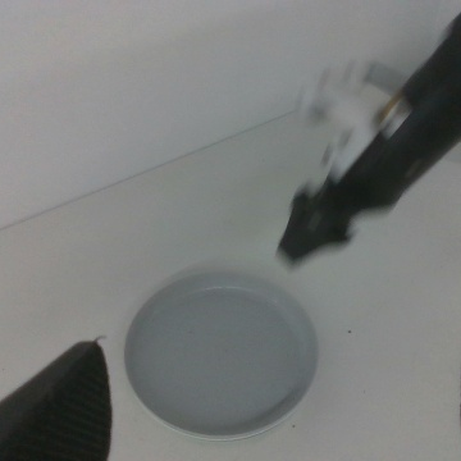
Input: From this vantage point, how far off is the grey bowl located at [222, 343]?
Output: around 60.6 cm
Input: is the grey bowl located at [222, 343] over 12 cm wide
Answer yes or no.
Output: yes
